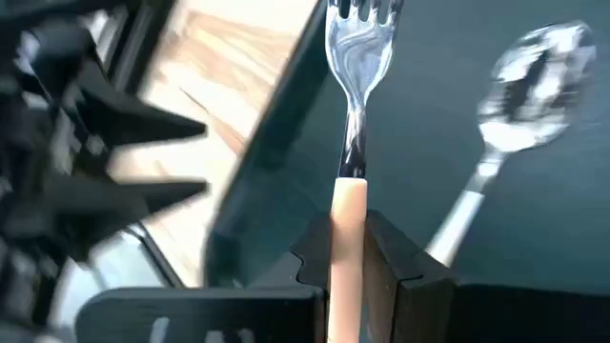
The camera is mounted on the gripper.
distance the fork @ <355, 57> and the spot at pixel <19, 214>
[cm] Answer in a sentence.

That's roughly 16.6cm.

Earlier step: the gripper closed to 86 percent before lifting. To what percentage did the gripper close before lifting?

The gripper closed to 86 percent before lifting.

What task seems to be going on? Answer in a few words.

Picking up or placing cutlery

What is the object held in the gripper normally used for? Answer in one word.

Eating

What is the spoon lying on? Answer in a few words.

A dark tray-like surface

